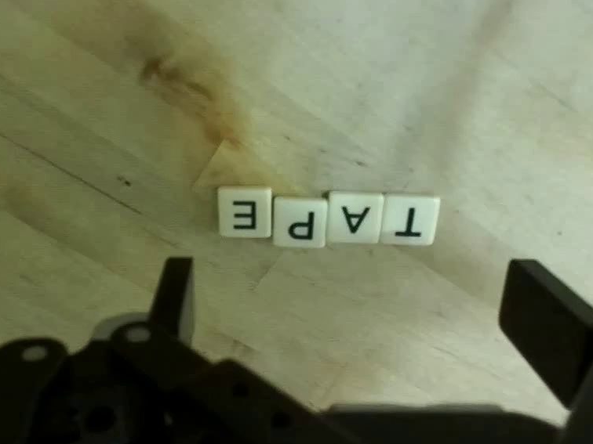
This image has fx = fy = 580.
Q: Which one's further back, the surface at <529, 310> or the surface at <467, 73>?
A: the surface at <467, 73>
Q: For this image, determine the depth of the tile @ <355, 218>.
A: 204mm
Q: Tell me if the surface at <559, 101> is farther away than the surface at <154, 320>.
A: yes
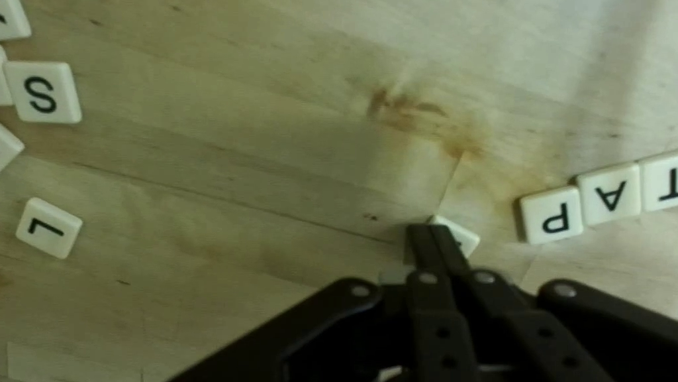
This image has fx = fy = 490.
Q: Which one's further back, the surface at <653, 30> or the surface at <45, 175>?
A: the surface at <45, 175>
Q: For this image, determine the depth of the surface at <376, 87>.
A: 152mm
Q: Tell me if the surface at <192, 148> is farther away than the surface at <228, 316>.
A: no
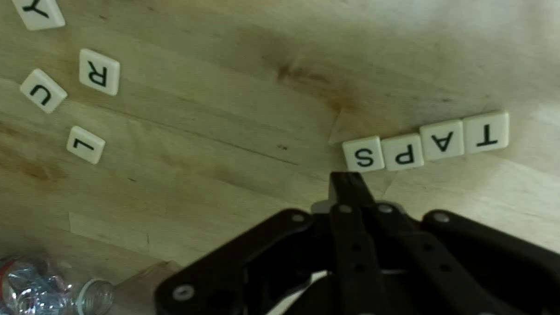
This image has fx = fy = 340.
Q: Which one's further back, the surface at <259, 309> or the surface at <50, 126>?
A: the surface at <50, 126>
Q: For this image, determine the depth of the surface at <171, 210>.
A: 225mm
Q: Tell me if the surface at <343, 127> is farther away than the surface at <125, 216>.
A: no
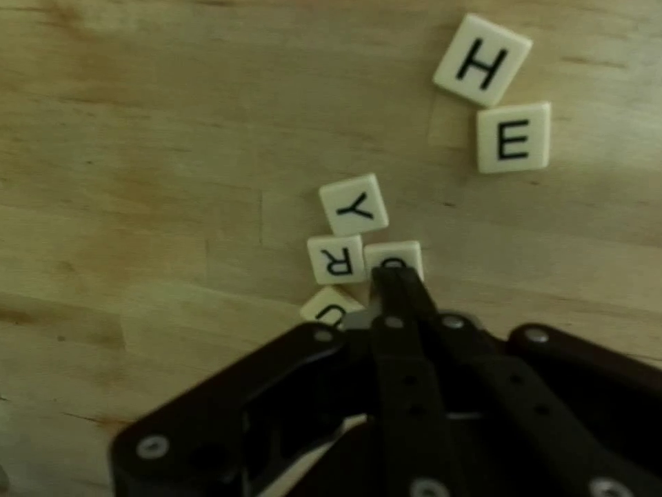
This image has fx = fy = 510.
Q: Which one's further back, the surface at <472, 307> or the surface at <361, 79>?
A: the surface at <472, 307>
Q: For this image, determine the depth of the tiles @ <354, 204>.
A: 164mm
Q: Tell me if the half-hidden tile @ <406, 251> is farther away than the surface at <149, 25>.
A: yes
